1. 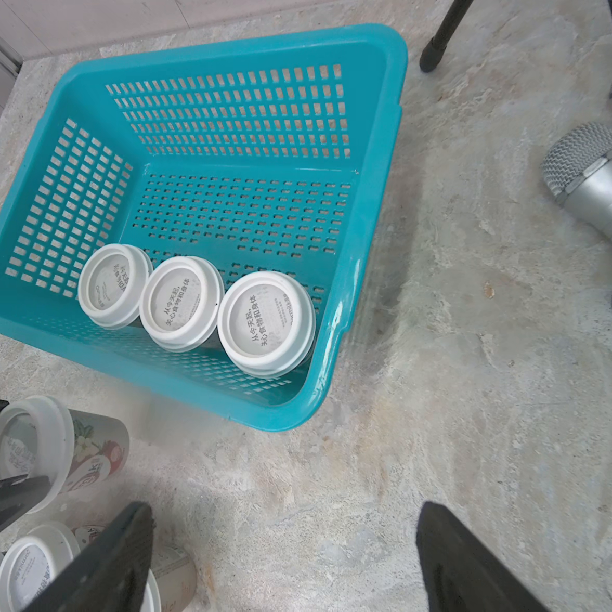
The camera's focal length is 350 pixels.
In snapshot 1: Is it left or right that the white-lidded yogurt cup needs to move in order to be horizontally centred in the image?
right
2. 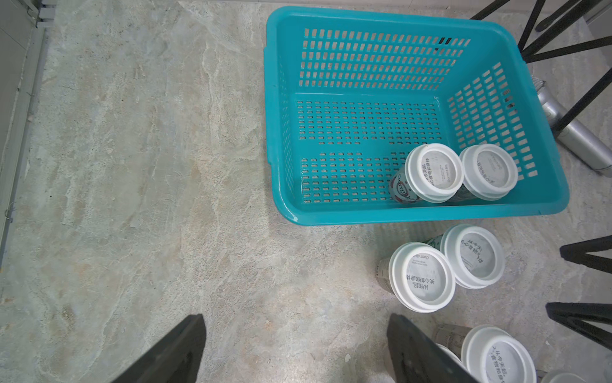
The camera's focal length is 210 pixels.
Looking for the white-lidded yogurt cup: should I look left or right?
right
